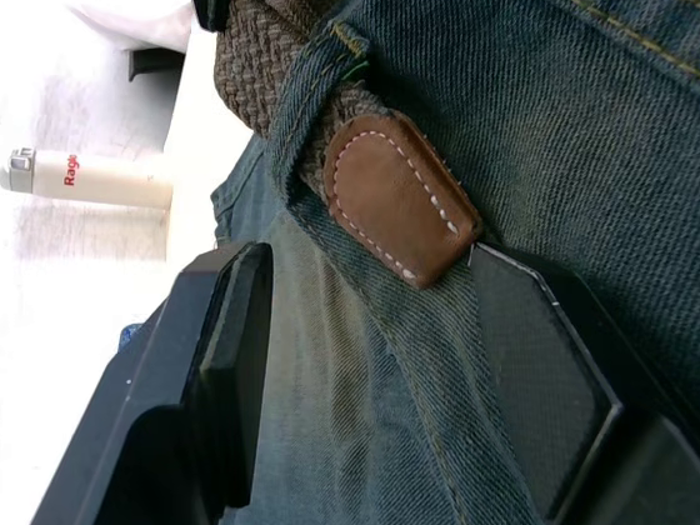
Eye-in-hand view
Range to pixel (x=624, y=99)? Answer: 8.1 centimetres
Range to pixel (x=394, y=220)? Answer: 11.4 centimetres
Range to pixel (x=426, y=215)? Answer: 10.5 centimetres
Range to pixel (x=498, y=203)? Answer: 9.9 centimetres
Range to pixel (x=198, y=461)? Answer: 6.1 centimetres
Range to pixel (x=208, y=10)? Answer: 14.3 centimetres
